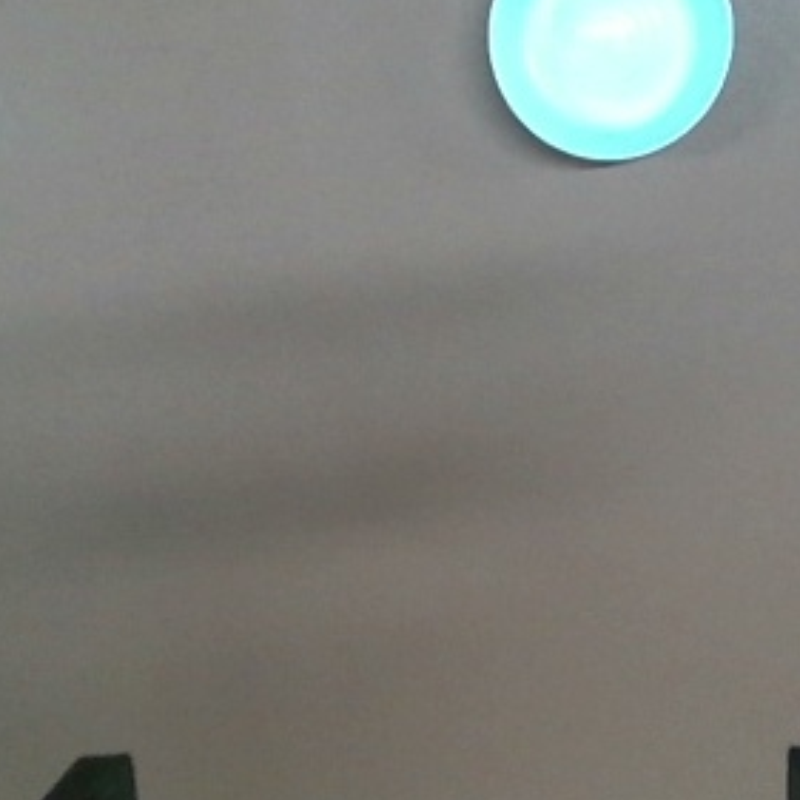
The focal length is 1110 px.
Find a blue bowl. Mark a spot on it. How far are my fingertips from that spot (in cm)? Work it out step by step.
Where the fingertips would meet: pixel (464, 767), depth ~ 16.4 cm
Blue bowl: pixel (607, 7), depth ~ 57.3 cm
Ahead = object depth - fingertip depth = 57.3 - 16.4 = 40.9 cm
Right of the fingertips ~ 4.8 cm
Down from the fingertips ~ -24.7 cm
Straight-line distance = sqrt(ahead**2 + right**2 + down**2) = sqrt(40.9**2 + 4.8**2 + (-24.7)**2) = 48.0 cm
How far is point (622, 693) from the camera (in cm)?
66.4
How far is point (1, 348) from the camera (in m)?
0.627
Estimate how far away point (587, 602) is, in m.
0.651
